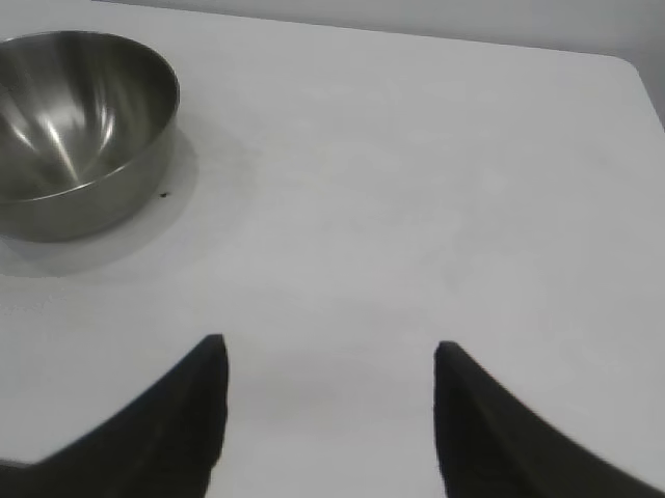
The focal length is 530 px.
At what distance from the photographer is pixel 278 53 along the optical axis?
0.550m

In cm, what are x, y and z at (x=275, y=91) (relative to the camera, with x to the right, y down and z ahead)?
(-5.7, -13.9, 51.0)

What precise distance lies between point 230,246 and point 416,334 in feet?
0.489

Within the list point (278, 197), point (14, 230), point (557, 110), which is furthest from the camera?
point (557, 110)

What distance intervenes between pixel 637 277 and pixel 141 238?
0.363 metres

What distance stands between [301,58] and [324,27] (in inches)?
2.61

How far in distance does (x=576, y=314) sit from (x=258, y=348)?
0.217 meters

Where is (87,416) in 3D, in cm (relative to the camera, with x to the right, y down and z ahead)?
(-14.6, 10.5, 31.6)

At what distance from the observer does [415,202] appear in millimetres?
425

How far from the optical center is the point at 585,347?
0.355 metres

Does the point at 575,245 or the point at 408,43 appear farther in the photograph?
the point at 408,43

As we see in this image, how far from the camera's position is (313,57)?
548mm

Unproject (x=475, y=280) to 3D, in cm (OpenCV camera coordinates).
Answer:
(10.0, 3.1, 38.2)

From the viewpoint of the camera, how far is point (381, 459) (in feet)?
1.012

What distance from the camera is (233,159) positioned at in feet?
1.479

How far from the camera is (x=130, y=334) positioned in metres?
0.349

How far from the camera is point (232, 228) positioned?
15.89 inches

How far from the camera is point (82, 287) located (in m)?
0.370

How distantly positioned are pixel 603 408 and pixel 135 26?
0.554 metres

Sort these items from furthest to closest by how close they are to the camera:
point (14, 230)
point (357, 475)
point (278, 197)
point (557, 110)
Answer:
point (557, 110) > point (278, 197) > point (14, 230) > point (357, 475)

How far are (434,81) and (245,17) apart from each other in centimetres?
23.2

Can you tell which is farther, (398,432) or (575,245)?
(575,245)

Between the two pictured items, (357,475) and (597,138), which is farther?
(597,138)
